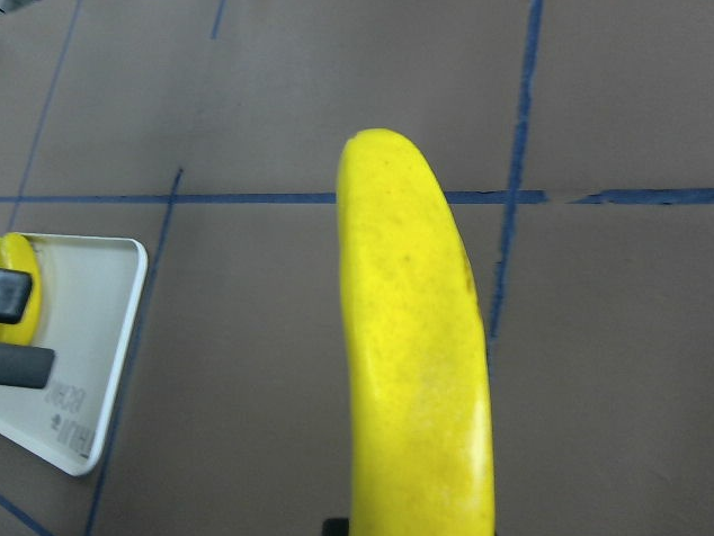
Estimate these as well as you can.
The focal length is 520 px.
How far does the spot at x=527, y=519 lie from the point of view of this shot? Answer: 32.3 centimetres
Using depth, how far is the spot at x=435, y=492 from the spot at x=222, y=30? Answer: 65.3 centimetres
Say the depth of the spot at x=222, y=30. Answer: 63.6 centimetres
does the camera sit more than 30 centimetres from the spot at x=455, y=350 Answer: no
